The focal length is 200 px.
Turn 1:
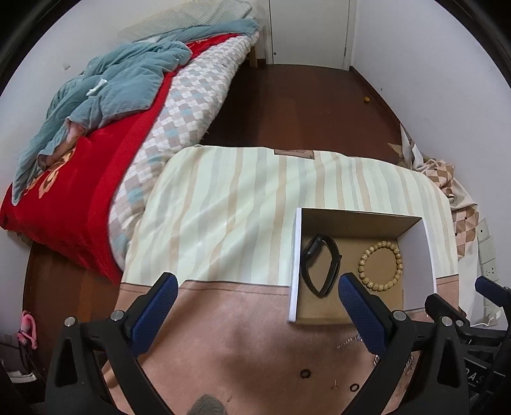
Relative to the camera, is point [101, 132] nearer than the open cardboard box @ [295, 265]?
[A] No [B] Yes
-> A
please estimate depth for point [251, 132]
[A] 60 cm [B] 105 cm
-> B
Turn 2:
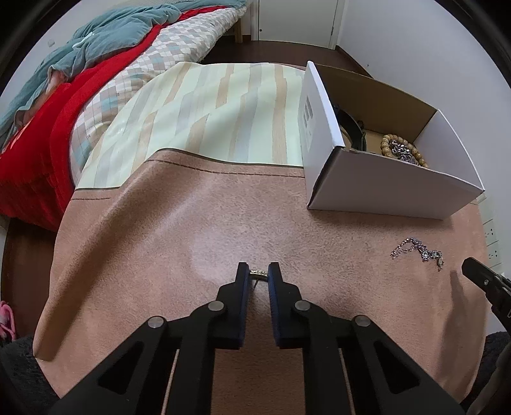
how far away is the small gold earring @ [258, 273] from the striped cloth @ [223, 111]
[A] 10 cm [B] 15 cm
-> B
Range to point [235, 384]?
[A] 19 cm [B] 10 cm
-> B
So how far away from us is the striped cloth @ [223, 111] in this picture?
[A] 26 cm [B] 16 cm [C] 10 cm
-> B
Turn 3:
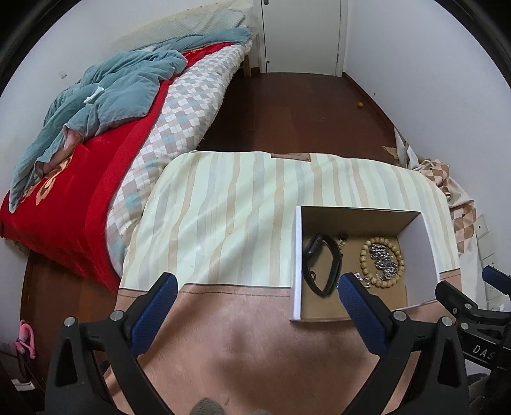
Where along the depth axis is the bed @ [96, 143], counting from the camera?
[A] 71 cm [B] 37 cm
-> B
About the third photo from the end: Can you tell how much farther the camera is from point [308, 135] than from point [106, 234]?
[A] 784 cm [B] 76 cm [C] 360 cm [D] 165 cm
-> B
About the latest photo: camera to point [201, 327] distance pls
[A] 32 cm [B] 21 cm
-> B
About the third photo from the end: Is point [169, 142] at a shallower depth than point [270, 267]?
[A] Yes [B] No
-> B
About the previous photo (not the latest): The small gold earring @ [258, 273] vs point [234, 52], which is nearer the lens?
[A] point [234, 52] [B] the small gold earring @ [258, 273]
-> B
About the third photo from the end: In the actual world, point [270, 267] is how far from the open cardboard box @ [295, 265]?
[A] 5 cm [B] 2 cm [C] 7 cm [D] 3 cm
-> C
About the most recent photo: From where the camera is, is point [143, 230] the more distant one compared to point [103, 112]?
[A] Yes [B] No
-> B
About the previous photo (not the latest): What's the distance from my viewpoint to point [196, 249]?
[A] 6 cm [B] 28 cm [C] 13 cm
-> C
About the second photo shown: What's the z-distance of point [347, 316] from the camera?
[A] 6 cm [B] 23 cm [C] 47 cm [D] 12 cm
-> D
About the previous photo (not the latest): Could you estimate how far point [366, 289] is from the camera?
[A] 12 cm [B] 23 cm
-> A
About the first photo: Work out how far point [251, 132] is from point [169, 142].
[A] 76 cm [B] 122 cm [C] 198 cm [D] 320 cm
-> A
